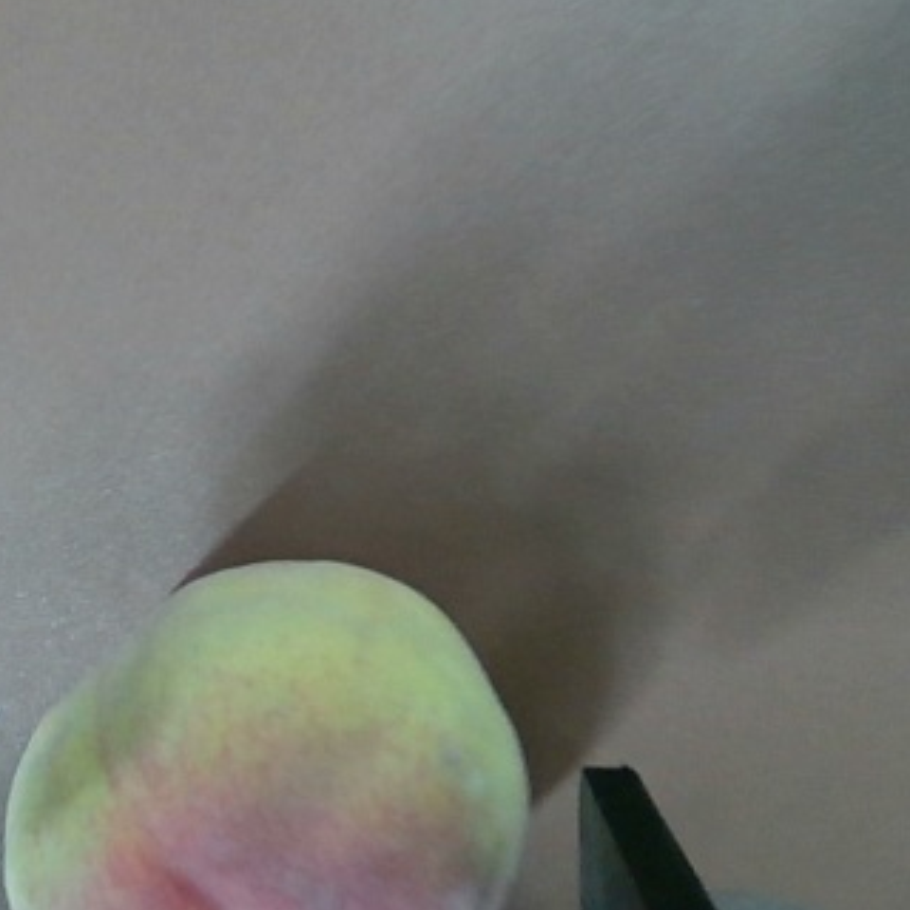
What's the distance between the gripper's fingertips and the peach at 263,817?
1.3 centimeters

